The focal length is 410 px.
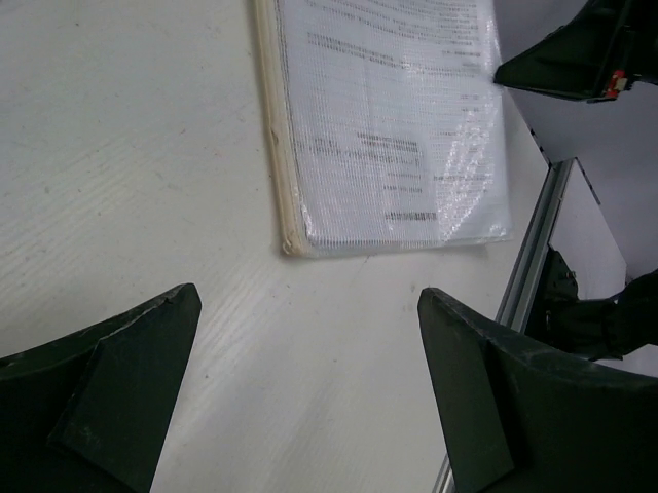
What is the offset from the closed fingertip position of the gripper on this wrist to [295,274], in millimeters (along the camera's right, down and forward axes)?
(-11, -2, 102)

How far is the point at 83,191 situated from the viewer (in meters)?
0.18

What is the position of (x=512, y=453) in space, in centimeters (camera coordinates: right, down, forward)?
(3.6, 3.8, 7.6)

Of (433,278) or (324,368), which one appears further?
(433,278)

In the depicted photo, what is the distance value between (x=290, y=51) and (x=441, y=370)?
24.4 cm

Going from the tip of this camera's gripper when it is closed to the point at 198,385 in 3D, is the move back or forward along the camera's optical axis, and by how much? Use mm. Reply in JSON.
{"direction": "forward", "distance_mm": 53}

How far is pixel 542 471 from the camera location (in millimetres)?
69

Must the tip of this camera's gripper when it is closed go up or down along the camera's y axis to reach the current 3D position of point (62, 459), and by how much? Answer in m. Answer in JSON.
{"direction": "down", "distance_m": 0.023}

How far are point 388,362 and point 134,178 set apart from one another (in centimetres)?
20.3

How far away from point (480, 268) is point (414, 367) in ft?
0.45

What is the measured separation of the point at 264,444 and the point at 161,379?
12.2 cm

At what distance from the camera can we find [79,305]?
0.580 feet

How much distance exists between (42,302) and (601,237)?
2.337 feet

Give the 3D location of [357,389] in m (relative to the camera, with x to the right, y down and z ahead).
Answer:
(0.024, 0.092, 0.266)

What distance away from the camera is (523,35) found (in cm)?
50.9

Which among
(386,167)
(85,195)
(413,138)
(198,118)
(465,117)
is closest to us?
(85,195)

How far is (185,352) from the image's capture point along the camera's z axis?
139mm

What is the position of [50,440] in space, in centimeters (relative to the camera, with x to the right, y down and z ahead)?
(-4.9, 3.4, 7.2)

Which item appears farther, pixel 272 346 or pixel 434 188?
pixel 434 188

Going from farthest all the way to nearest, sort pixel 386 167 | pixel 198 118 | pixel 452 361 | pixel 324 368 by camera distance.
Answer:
pixel 386 167
pixel 324 368
pixel 198 118
pixel 452 361

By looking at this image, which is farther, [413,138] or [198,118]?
[413,138]

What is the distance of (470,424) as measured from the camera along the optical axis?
98 millimetres

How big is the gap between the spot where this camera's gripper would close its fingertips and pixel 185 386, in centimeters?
9.4

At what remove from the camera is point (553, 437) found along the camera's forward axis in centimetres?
6.2

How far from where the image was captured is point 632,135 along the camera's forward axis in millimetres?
533

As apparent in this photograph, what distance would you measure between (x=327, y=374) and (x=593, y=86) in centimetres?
31.0

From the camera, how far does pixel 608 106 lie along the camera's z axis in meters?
0.52
